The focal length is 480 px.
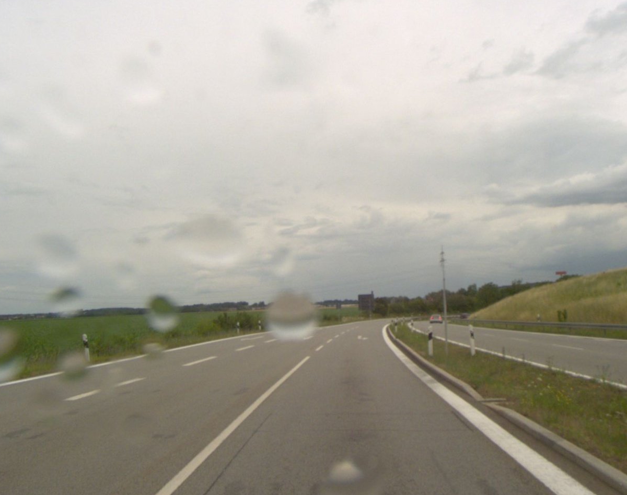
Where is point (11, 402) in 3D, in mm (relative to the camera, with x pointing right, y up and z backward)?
(-6145, -3186, -9680)

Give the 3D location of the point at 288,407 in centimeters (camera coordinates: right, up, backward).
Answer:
(-43, -287, -824)

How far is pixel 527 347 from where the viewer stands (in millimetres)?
19447

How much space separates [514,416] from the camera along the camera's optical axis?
6425 mm

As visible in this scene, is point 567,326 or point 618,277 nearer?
point 567,326

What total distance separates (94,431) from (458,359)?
12.0 metres

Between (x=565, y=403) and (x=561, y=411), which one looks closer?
(x=561, y=411)

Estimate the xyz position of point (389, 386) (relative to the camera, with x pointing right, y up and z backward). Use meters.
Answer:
(1.70, -3.10, -10.23)

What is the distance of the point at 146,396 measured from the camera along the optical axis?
377 inches

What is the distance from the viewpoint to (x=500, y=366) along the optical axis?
40.3 ft

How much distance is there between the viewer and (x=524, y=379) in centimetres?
1015

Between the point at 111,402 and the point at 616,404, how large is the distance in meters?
8.95

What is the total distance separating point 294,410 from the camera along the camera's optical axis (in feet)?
25.8

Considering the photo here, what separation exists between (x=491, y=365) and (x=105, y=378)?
10786 millimetres

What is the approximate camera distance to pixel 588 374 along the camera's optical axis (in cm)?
1090

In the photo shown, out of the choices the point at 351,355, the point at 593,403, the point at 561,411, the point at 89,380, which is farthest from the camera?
the point at 351,355

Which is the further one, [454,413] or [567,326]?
[567,326]

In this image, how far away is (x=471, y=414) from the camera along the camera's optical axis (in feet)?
23.4

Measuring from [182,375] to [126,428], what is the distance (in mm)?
6154

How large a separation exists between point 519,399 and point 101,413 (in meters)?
7.28

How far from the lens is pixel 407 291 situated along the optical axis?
1707 cm

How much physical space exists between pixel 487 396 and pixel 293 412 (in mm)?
3607

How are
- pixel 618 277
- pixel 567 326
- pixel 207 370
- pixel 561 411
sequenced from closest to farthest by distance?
1. pixel 561 411
2. pixel 207 370
3. pixel 567 326
4. pixel 618 277
